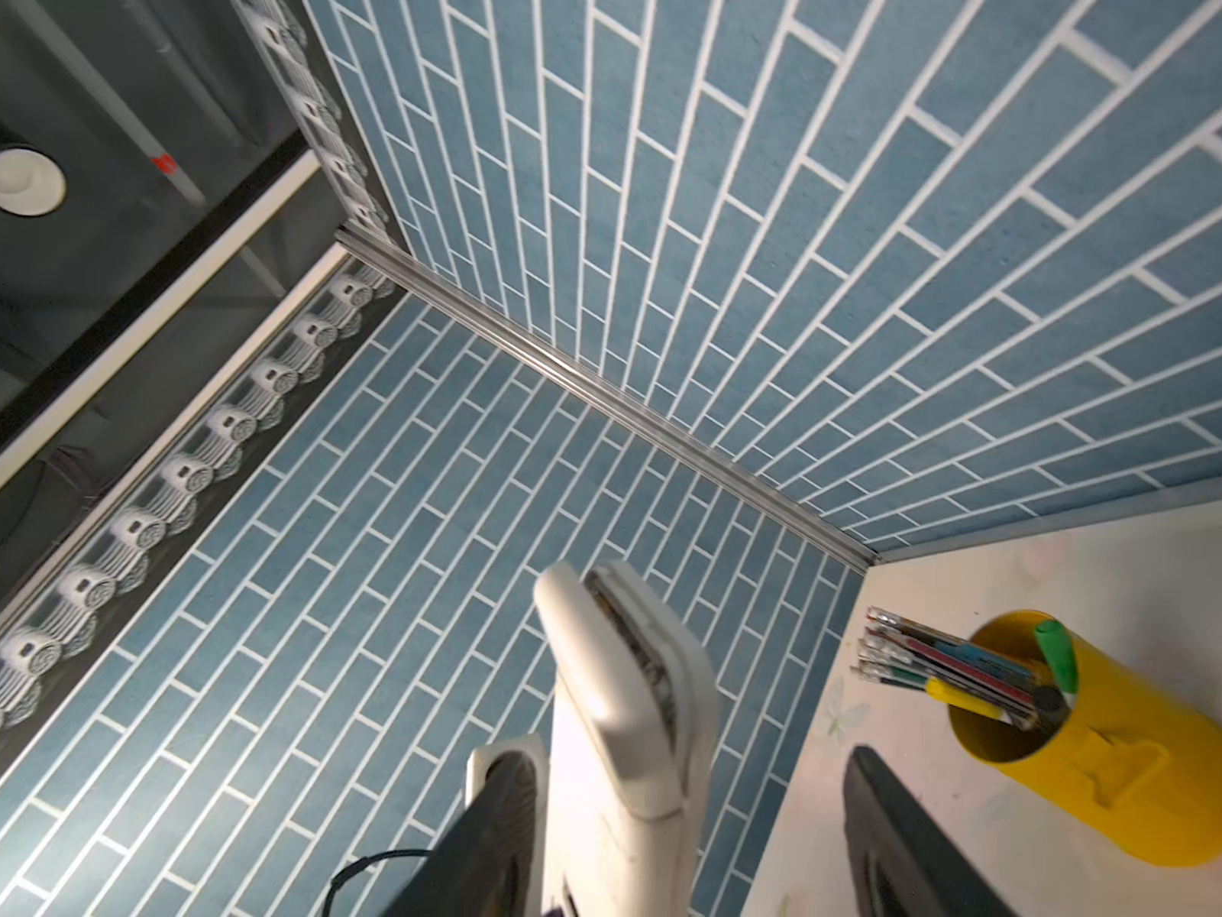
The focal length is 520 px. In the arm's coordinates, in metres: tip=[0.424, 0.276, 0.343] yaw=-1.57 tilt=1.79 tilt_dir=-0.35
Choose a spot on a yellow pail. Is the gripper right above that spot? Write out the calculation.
Yellow pail: pixel (1139, 766)
Where the gripper would land: (675, 776)
Gap right in the image ~ 0.051 m
Gap up in the image ~ 0.167 m
Image right, in the arm's axes = (cos(yaw), sin(yaw)) = (cos(-1.57), sin(-1.57)) = (0.001, -1.000)
Image up, in the arm's axes = (-sin(yaw), cos(yaw)) = (1.000, 0.001)
Move = gap right * image right + gap up * image up = 0.051 * (0.001, -1.000) + 0.167 * (1.000, 0.001) = (0.167, -0.051) m
Goal = tip + move = (0.424, 0.276) + (0.167, -0.051) = (0.591, 0.225) m
Distance to move = sqrt(0.167**2 + (-0.051)**2) = 0.175 m
Lined up (within 0.02 m)? 0.175 >= 0.02, so no
